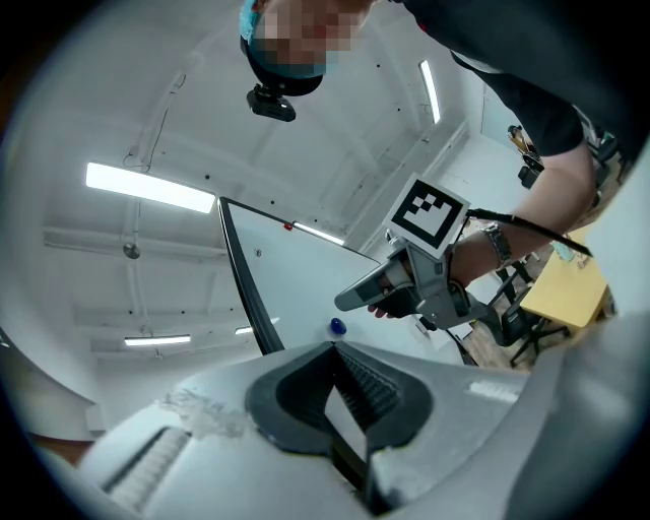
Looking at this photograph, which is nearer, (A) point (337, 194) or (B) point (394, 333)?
(B) point (394, 333)

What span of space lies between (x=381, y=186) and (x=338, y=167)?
4.497 feet

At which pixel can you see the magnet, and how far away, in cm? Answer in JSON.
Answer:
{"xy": [337, 326], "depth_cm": 22.9}

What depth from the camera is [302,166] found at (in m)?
2.29

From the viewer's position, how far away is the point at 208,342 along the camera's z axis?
344.4 cm

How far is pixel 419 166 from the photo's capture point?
10.130 ft

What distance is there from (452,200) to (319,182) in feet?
9.72

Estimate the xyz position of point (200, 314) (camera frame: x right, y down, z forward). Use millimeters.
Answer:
(-2998, 1201, 2873)

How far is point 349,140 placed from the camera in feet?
7.75

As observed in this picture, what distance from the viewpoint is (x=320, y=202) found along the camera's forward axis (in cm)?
300.7

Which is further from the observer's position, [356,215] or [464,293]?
[356,215]

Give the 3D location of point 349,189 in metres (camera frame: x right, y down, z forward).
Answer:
(0.462, -1.632, 3.183)

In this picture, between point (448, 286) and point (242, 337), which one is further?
point (242, 337)

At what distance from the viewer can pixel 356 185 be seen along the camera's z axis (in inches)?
126.46

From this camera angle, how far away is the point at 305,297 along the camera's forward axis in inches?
9.85

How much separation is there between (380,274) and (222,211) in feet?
1.11

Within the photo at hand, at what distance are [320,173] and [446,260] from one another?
9.667ft

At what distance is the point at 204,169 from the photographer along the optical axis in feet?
4.95
